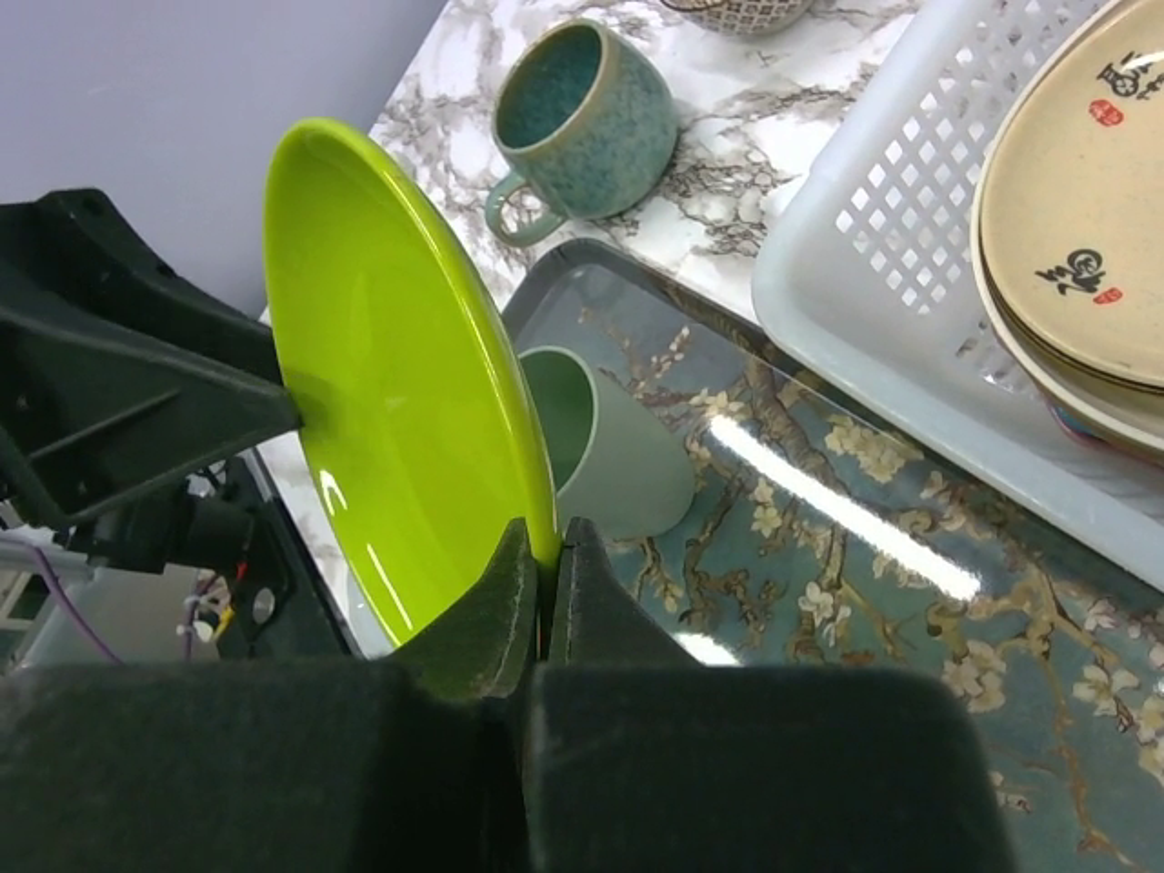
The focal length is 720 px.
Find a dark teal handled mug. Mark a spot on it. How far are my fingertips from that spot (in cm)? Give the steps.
Where the fingertips would meet: pixel (557, 535), depth: about 14.9 cm
Dark teal handled mug: pixel (584, 119), depth: about 40.3 cm
Ahead = object depth - fingertip depth = 40.3 - 14.9 = 25.4 cm
Right of the fingertips: about 0.5 cm
Down from the fingertips: about -20.2 cm
Distance = sqrt(ahead^2 + right^2 + down^2) = sqrt(25.4^2 + 0.5^2 + (-20.2)^2) = 32.5 cm
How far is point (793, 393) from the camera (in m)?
0.359
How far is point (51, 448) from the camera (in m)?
0.215
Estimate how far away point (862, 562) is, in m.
0.314
